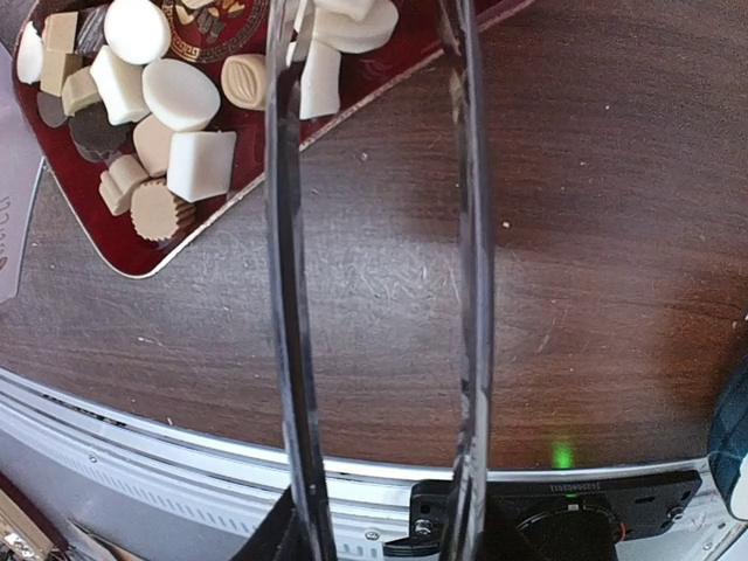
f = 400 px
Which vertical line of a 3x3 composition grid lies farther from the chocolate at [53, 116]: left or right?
right
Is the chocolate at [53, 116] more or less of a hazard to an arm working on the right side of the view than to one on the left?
less
